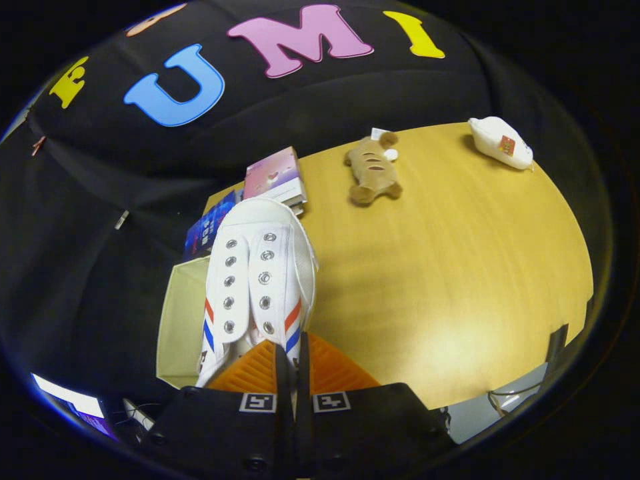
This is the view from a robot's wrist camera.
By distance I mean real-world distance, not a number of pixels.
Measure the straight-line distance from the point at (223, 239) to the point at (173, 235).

38.5 inches

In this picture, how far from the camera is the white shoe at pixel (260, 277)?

5.3 inches

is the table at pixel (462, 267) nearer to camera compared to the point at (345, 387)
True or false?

False

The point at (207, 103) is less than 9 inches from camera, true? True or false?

False

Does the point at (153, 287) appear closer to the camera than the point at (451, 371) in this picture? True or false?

False

